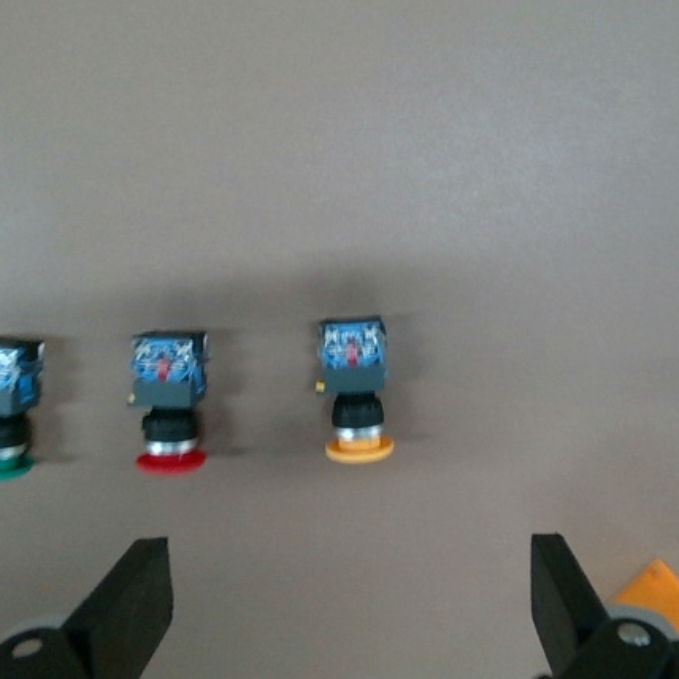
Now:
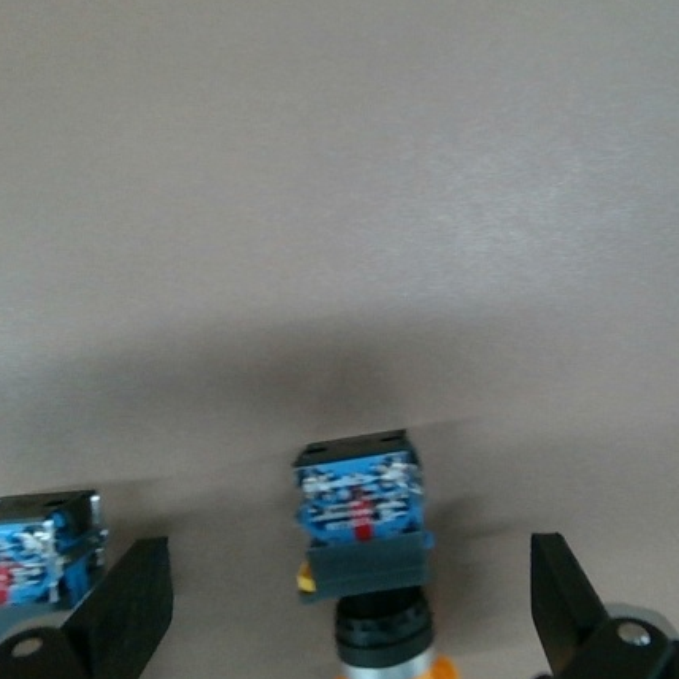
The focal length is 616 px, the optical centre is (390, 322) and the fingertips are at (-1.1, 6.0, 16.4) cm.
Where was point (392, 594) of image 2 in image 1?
[364, 393]
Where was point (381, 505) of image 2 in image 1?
[363, 348]
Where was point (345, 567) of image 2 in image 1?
[341, 378]
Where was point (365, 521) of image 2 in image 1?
[354, 355]
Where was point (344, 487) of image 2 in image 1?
[345, 337]
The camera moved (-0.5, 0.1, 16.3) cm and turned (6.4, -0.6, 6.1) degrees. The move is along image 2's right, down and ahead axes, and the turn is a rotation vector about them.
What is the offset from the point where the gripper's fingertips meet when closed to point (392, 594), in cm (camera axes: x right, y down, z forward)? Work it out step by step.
Match in image 1: (364, 393)
Lens distortion: small
With the camera's turn undone = (364, 393) rotated by (-6.4, 0.6, -6.1) degrees = (382, 466)
Parallax in y = 466 - 594 = -128 px
Pixels from centre = 466 - 322 = 144 px
Depth = (focal length * move down - pixels from centre * move ahead) / parallax = (616 * 0.1 - 144 * 16.3) / (-128) = (61.6 - 2347.2) / (-128) = -2285.6 / (-128) = 17.9 cm
Right of the camera = (x - centre x) * depth / focal length = (392 - 390) * 17.9 / 616 = 0.1 cm
Down from the camera = (y - centre y) * depth / focal length = (594 - 322) * 17.9 / 616 = 7.9 cm
From the fingertips = (right, down, depth) - fingertips = (0.1, 7.9, 17.9) - (-1.1, 6.0, 16.4) = (1.2, 1.9, 1.5) cm
Between the fingers? no
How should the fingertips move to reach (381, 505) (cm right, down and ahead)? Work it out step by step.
Match in image 1: (363, 348)
Lens distortion: small
With the camera's turn undone = (363, 348) rotated by (-6.4, 0.6, -6.1) degrees = (376, 420)
Parallax in y = 420 - 505 = -85 px
Pixels from centre = 420 - 322 = 98 px
Depth = (focal length * move down - pixels from centre * move ahead) / parallax = (616 * 0.1 - 98 * 16.3) / (-85) = (61.6 - 1597.4) / (-85) = -1535.8 / (-85) = 18.1 cm
Right of the camera = (x - centre x) * depth / focal length = (381 - 390) * 18.1 / 616 = -0.3 cm
Down from the camera = (y - centre y) * depth / focal length = (505 - 322) * 18.1 / 616 = 5.4 cm
From the fingertips = (right, down, depth) - fingertips = (-0.3, 5.4, 18.1) - (-1.1, 6.0, 16.4) = (0.8, -0.6, 1.7) cm
Between the fingers? no
